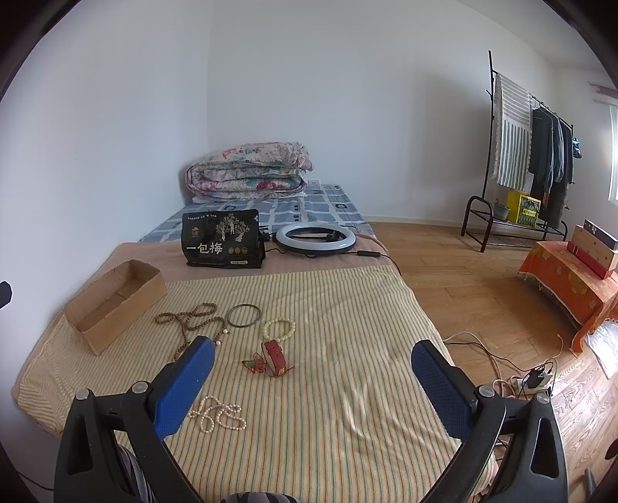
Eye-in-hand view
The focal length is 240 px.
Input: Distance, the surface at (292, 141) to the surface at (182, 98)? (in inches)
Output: The segment joining the surface at (292, 141) and the surface at (182, 98) has a length of 34.1 inches.
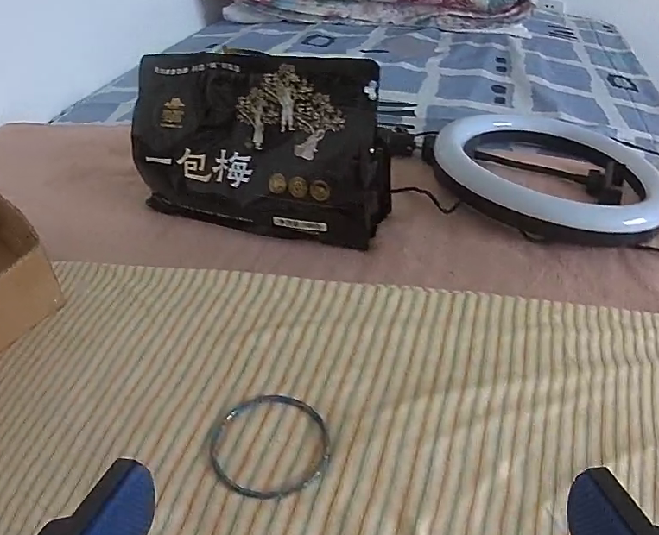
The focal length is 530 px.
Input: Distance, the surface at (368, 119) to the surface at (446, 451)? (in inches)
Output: The segment joining the surface at (368, 119) and the surface at (446, 451) has a length of 9.5 inches.
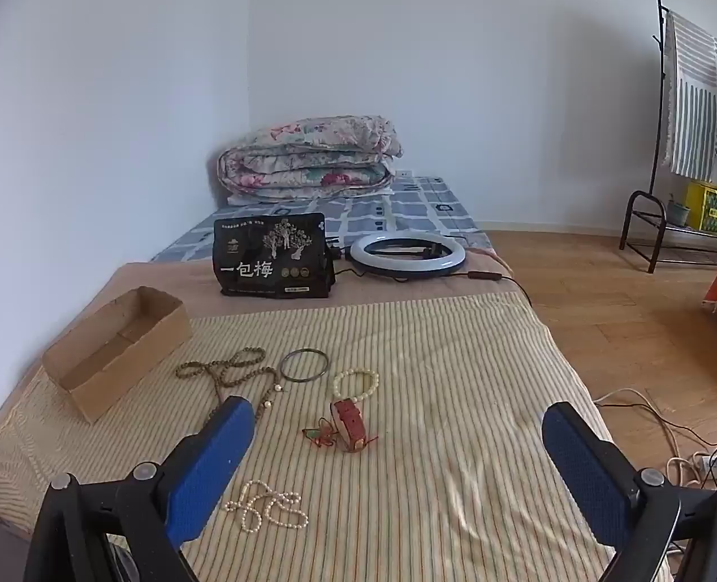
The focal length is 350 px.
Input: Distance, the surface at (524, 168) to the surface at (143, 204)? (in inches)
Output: The segment joining the surface at (524, 168) and the surface at (143, 204) has a length of 70.5 inches.
